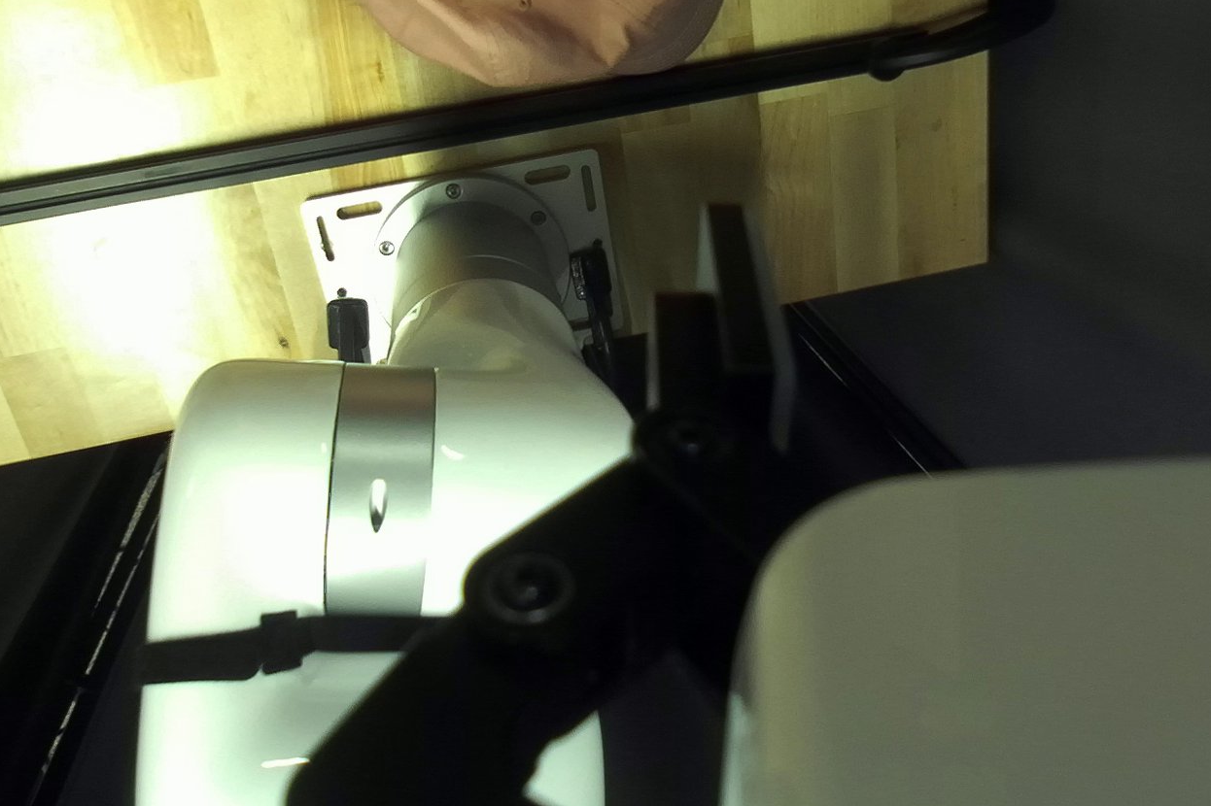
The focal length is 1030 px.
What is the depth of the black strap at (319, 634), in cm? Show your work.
Real size ≈ 9.7 cm
Endpoints: (139, 668), (420, 616)
Apparent size = √((420 − 139)² + (668 − 616)²) = 286 px
Distance from the camera = focal length × real size / apparent size = 1030 × 9.7 / 286 = 34.9 cm
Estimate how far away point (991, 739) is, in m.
0.061
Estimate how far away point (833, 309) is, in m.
1.130
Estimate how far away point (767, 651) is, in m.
0.069
